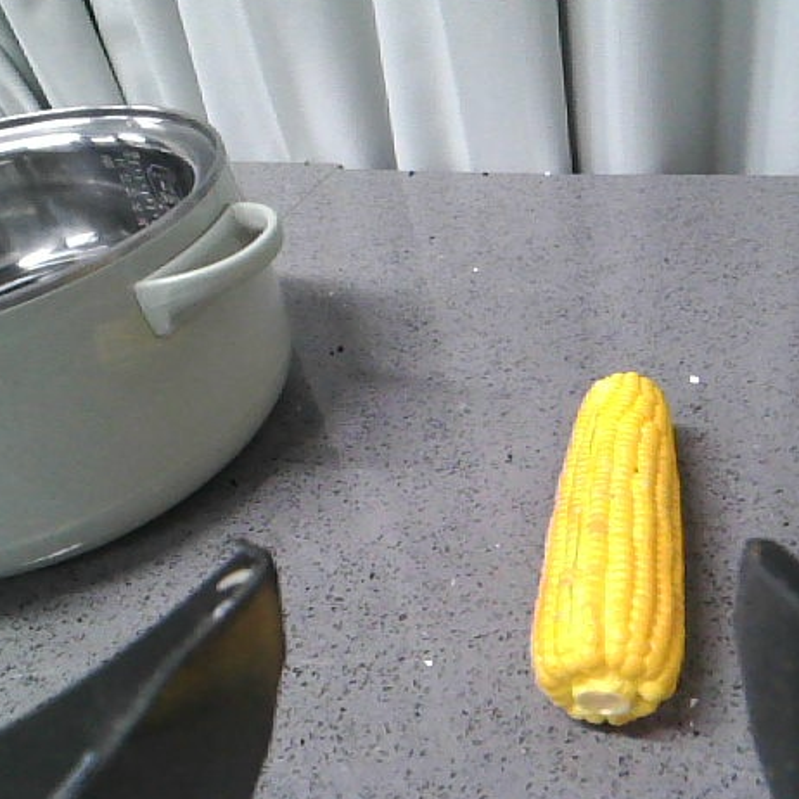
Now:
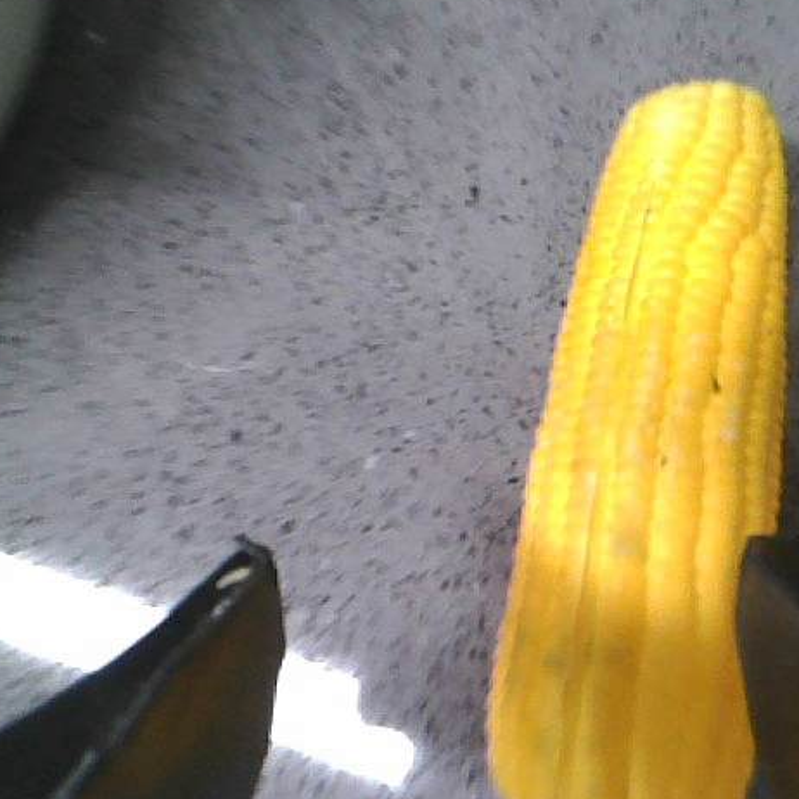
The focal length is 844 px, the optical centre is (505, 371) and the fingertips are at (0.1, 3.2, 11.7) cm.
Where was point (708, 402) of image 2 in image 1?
[633, 476]
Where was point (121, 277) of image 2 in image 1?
[307, 507]
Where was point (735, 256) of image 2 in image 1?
[642, 427]
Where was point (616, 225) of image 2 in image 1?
[582, 426]
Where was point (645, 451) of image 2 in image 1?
[604, 494]
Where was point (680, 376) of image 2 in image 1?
[619, 465]
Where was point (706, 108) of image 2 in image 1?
[622, 378]
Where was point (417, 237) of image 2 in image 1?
[478, 478]
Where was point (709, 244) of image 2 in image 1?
[628, 421]
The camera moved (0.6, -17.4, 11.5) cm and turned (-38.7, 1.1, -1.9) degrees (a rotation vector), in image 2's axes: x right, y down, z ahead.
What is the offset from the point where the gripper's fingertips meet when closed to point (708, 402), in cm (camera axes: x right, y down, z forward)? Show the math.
In image 1: (633, 476)
Lens distortion: small
Corrected for the turn = (633, 476) rotated by (38.7, -1.1, 1.9) degrees = (642, -142)
Parallax in y = -142 - 402 = -544 px
Pixels from centre = -142 - 371 = -513 px
Depth = (focal length · move down - pixels from centre · move ahead) / parallax = (844 · (-17.4) - (-513) · 11.5) / (-544) = (-14685.6 - (-5899.5)) / (-544) = -8786.1 / (-544) = 16.2 cm
Right of the camera = (x - centre x) · depth / focal length = (708 - 505) · 16.2 / 844 = 3.9 cm
Down from the camera = (y - centre y) · depth / focal length = (402 - 371) · 16.2 / 844 = 0.6 cm
Offset = (right, down, depth) - fingertips = (3.9, 0.6, 16.2) - (0.1, 3.2, 11.7) = (3.8, -2.6, 4.5) cm
Is that point where the fingertips would close? no
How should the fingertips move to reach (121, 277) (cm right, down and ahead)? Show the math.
In image 1: (307, 507)
Lens distortion: small
Corrected for the turn = (307, 507) rotated by (38.7, -1.1, 1.9) degrees = (266, -117)
Parallax in y = -117 - 277 = -394 px
Pixels from centre = -117 - 371 = -488 px
Depth = (focal length · move down - pixels from centre · move ahead) / parallax = (844 · (-17.4) - (-488) · 11.5) / (-394) = (-14685.6 - (-5612)) / (-394) = -9073.6 / (-394) = 23.0 cm
Right of the camera = (x - centre x) · depth / focal length = (121 - 505) · 23.0 / 844 = -10.5 cm
Down from the camera = (y - centre y) · depth / focal length = (277 - 371) · 23.0 / 844 = -2.6 cm
Offset = (right, down, depth) - fingertips = (-10.5, -2.6, 23.0) - (0.1, 3.2, 11.7) = (-10.6, -5.8, 11.3) cm
Is that point where the fingertips would close? no
